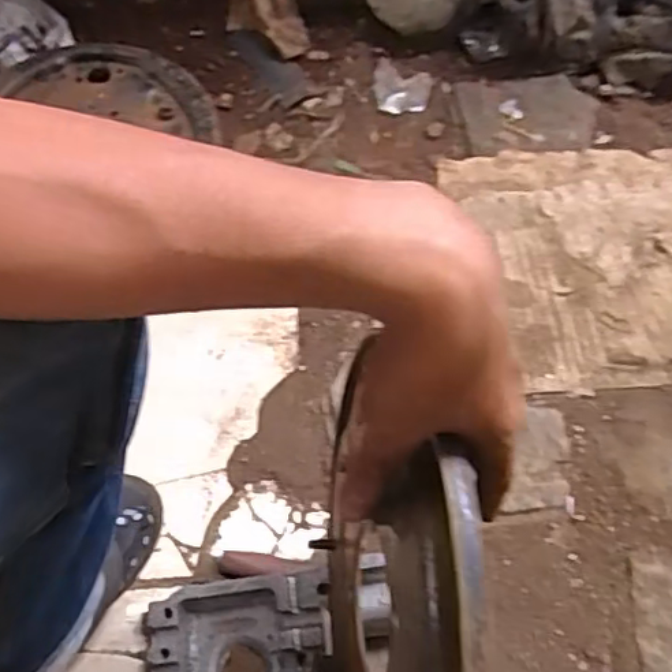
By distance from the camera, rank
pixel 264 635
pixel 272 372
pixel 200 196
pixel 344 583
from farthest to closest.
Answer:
pixel 272 372
pixel 264 635
pixel 344 583
pixel 200 196

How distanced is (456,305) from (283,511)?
483mm

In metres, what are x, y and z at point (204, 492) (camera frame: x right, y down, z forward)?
(-0.128, 0.149, 0.701)

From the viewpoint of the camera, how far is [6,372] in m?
0.27

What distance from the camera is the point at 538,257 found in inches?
33.23

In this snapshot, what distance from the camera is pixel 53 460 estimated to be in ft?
0.95

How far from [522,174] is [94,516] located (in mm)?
659

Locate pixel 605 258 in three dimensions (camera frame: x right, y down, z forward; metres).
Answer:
(0.266, -0.074, 0.846)

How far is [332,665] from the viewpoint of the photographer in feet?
1.67

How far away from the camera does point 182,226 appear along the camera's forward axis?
244mm

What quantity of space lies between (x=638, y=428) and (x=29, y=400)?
62.8 cm

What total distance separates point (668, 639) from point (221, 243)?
581 millimetres

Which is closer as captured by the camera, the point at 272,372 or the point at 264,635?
the point at 264,635

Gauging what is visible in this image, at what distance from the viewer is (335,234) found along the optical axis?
0.25 m

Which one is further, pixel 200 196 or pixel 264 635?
pixel 264 635

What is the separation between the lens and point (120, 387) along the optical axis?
0.31 metres

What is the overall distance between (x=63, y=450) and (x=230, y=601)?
1.225 feet

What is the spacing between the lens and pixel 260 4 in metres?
0.97

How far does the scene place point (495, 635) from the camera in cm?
66.2

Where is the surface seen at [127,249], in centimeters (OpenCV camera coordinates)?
(-6.8, -2.7, 23.9)

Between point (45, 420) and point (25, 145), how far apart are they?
104 mm

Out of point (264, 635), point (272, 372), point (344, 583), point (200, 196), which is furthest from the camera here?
point (272, 372)
